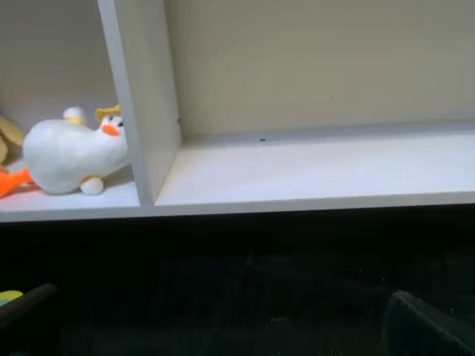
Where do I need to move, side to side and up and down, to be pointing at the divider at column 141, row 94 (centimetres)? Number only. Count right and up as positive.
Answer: (-7.9, 0.5)
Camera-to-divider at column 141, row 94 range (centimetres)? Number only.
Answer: 30.4
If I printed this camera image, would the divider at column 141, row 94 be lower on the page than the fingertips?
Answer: no
